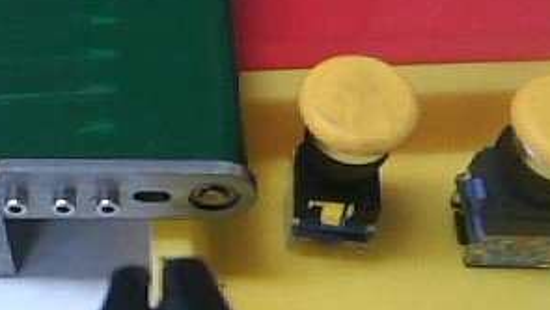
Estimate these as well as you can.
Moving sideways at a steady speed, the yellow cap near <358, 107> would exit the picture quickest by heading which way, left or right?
right

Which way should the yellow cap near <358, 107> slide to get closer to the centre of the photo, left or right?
left

